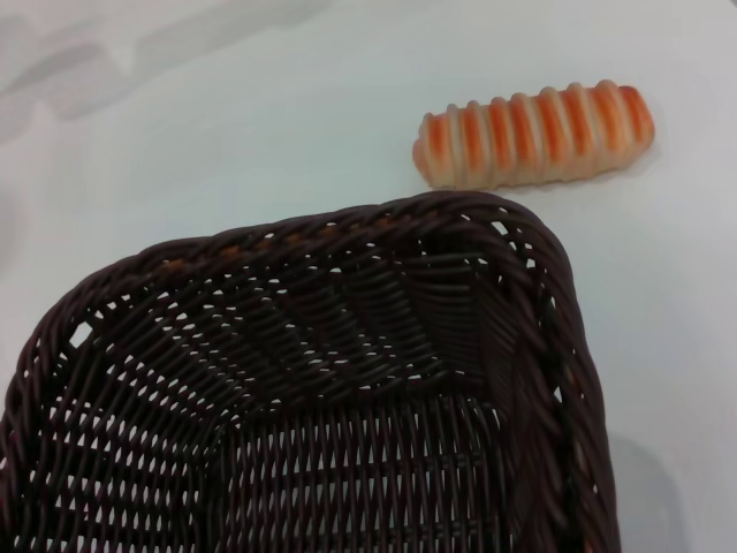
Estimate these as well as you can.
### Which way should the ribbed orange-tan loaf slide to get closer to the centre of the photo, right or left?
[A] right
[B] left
[B] left

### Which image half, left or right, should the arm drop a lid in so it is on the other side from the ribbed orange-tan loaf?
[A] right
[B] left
[B] left

